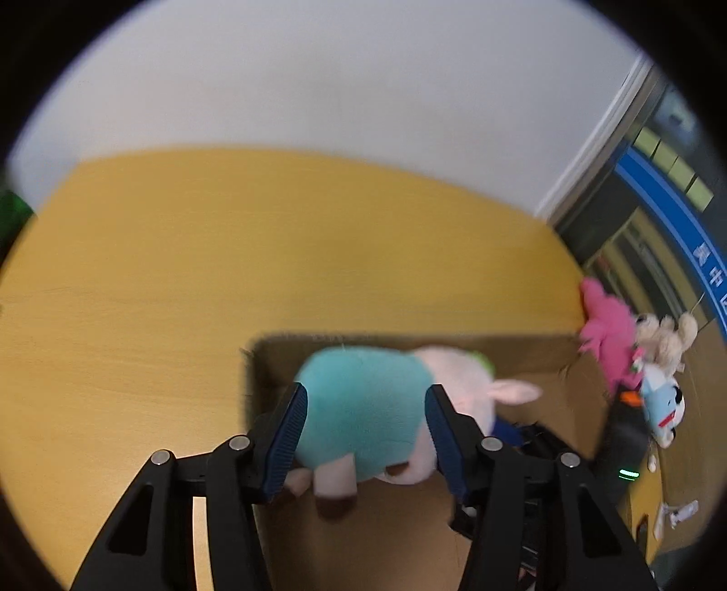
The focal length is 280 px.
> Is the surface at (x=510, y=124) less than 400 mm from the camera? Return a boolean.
false
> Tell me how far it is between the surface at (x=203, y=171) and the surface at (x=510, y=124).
about 662 mm
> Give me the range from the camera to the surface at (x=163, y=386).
about 199 mm
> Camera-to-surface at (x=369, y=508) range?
about 191 mm
